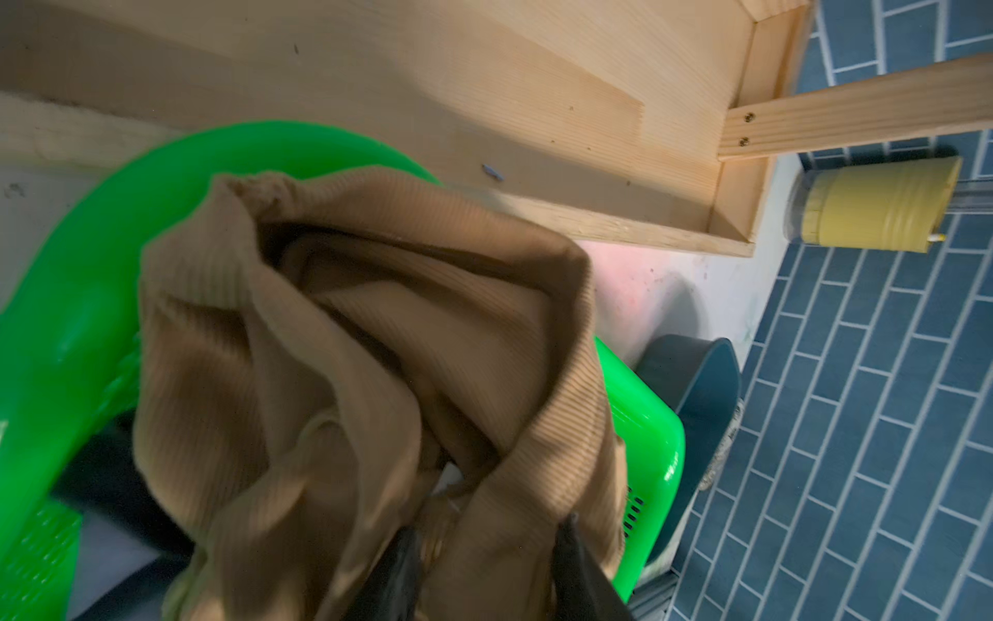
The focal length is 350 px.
What three-part shift, in the hand's frame, reaches the green basket at (x=146, y=201)?
A) left: 79 millimetres, then down: 77 millimetres, then forward: 23 millimetres B) left: 79 millimetres, then up: 77 millimetres, then forward: 23 millimetres C) right: 79 millimetres, then down: 77 millimetres, then forward: 23 millimetres D) right: 79 millimetres, then up: 77 millimetres, then forward: 23 millimetres
B)

